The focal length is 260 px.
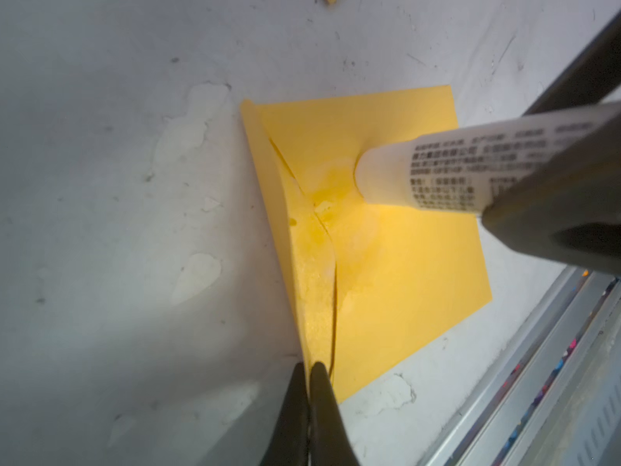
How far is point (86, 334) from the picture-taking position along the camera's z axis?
0.074 metres

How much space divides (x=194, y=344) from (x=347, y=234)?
65 mm

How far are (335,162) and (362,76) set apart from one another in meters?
0.039

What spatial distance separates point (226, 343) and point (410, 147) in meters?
0.088

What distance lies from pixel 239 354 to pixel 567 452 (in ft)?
0.790

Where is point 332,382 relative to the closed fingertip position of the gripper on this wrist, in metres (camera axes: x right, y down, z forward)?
(0.008, 0.006, 0.007)

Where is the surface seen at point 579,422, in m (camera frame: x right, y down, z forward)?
(0.191, 0.125, 0.185)

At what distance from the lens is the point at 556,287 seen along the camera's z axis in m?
0.177

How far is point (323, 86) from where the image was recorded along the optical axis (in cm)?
10.3

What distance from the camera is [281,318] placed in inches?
3.84

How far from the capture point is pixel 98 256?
0.075m

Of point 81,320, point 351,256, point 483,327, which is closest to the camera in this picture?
point 81,320

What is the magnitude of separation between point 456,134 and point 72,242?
4.45 inches

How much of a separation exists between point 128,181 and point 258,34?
65 mm

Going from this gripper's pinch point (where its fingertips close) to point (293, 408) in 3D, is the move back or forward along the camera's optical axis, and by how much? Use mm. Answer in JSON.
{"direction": "back", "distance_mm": 23}

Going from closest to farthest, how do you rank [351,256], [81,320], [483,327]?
[81,320] → [351,256] → [483,327]

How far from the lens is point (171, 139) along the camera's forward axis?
0.270 ft

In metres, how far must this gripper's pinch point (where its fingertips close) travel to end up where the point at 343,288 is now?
0.032

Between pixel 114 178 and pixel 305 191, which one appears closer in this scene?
pixel 114 178

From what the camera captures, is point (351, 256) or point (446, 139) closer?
point (446, 139)

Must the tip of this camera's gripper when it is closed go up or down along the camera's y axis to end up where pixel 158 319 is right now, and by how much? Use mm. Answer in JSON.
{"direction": "up", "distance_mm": 24}

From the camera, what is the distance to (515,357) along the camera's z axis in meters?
0.157

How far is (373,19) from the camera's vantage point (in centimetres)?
11.3

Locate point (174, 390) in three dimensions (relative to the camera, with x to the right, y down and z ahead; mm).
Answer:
(-43, 47, 84)

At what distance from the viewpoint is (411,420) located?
0.123m

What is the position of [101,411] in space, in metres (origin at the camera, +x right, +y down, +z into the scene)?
(-0.060, 0.048, 0.076)

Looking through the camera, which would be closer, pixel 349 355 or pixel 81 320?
pixel 81 320
